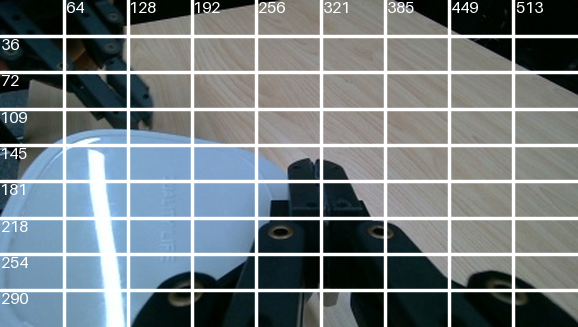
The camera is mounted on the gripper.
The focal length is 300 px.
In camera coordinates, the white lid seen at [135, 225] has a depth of 10.4 cm.
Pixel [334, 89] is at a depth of 36.7 cm.
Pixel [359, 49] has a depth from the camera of 43.5 cm.
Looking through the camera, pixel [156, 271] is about 9.5 cm away.
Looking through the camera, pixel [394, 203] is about 25.4 cm away.
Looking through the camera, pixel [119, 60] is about 18.3 cm away.
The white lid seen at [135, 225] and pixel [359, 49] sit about 41.3 cm from each other.
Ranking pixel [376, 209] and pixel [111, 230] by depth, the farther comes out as pixel [376, 209].
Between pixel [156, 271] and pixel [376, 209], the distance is 19.4 cm.
